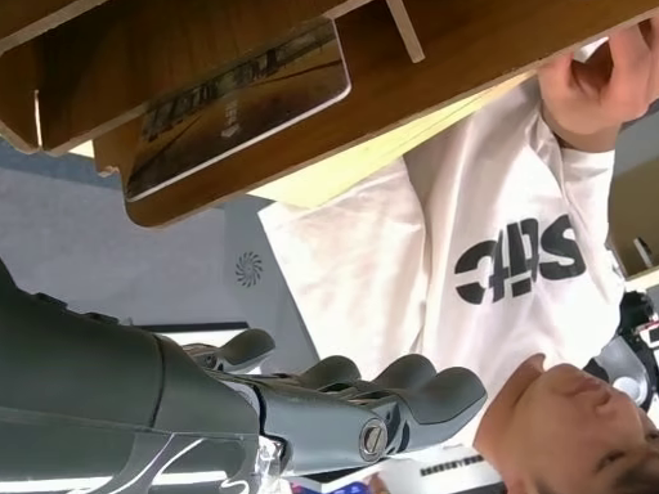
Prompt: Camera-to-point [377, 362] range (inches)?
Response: 20.9

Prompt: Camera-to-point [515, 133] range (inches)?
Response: 22.4

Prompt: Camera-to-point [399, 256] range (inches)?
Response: 20.8

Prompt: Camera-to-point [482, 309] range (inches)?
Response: 22.4

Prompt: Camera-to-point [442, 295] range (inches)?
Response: 21.5

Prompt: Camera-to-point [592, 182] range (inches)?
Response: 24.3

